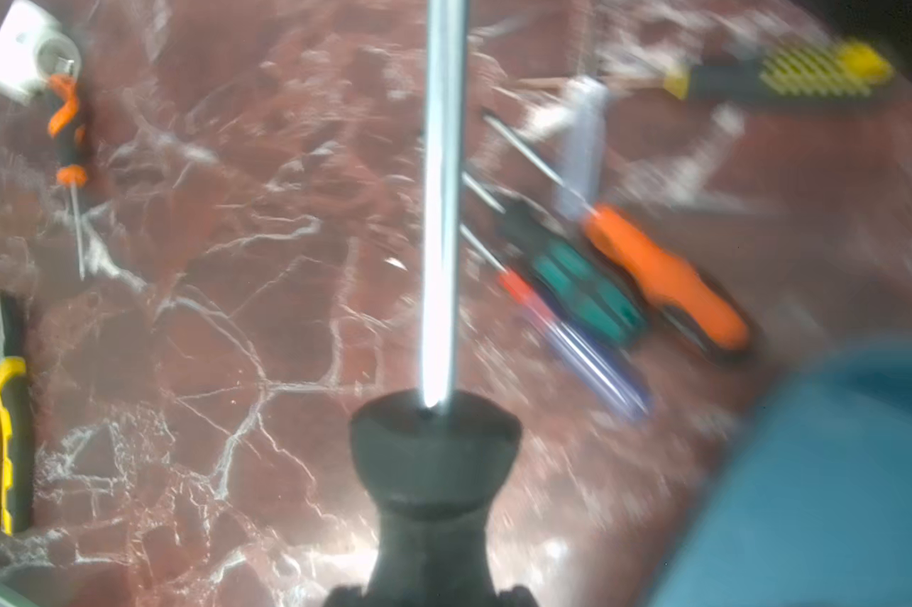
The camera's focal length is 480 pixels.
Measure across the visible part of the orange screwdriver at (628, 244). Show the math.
Actual size ~ 19.4 cm
Endpoints: (485, 111), (746, 354)
Apparent size = sqrt((746 - 485)**2 + (354 - 111)**2) = 357 px
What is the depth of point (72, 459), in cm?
36.5
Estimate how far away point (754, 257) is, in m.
0.253
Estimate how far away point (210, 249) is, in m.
0.349
